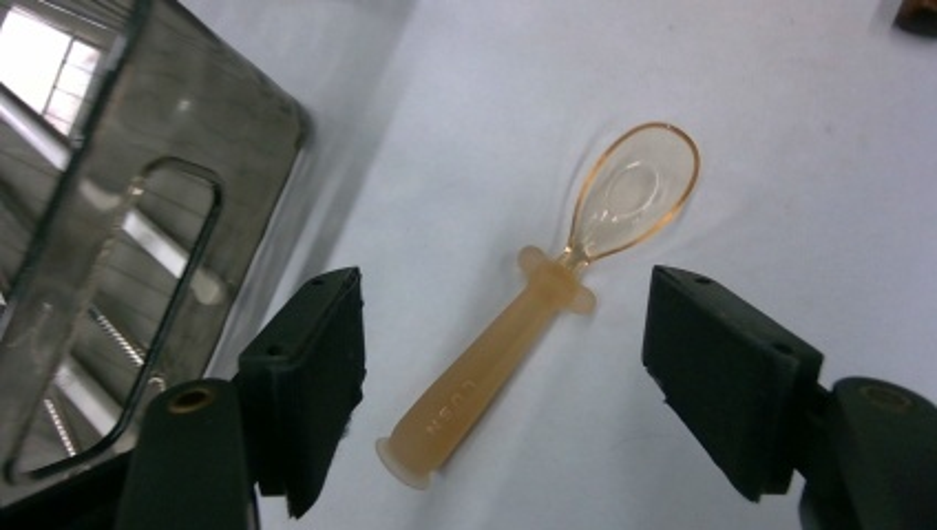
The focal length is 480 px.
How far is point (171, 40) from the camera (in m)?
0.100
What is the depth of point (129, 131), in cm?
10.0
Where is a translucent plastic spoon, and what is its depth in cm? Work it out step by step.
Pixel: (641, 175)
Opposite edges: (389, 467), (684, 132)
Size in the image = √((684 - 389)² + (467 - 132)²) = 446 px
Real size ≈ 14.1 cm
Distance = focal length · real size / size in the image = 480 · 14.1 / 446 = 15.2 cm
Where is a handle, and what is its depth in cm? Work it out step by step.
Pixel: (434, 425)
Opposite edges: (385, 462), (567, 269)
Size in the image = √((567 - 385)² + (462 - 269)²) = 265 px
Real size ≈ 8.5 cm
Distance = focal length · real size / size in the image = 480 · 8.5 / 265 = 15.4 cm
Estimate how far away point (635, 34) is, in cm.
15.2
